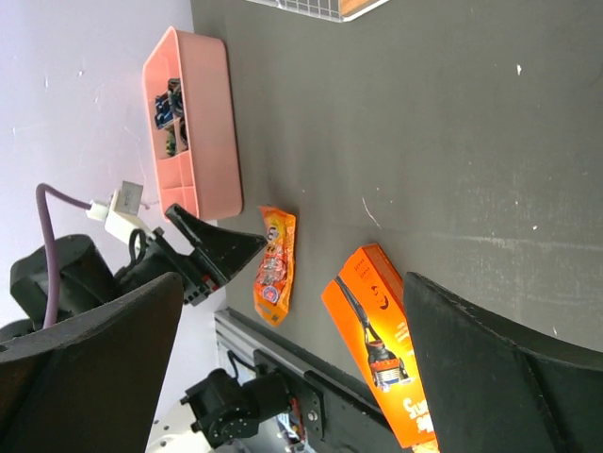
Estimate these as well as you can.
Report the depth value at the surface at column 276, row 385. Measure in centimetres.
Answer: 55.8 centimetres
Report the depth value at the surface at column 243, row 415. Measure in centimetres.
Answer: 50.0 centimetres
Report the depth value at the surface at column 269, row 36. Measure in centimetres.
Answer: 48.4 centimetres
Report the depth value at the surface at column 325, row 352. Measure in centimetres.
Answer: 48.6 centimetres
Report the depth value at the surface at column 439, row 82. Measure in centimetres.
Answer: 29.3 centimetres
